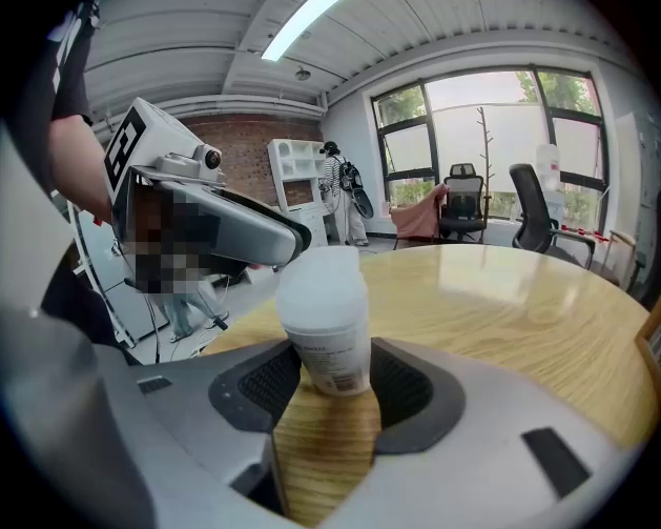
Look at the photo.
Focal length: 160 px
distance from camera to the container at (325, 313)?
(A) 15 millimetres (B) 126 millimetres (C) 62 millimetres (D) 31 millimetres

(C) 62 millimetres

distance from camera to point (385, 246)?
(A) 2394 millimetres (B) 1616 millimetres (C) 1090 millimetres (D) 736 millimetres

(A) 2394 millimetres

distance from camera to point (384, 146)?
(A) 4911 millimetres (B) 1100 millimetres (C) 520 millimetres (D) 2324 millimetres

(D) 2324 millimetres

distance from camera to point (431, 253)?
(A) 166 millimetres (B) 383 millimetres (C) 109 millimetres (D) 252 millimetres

(D) 252 millimetres

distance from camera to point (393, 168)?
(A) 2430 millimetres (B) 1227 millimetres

(A) 2430 millimetres

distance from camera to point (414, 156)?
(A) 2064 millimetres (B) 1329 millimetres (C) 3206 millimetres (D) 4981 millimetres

(A) 2064 millimetres

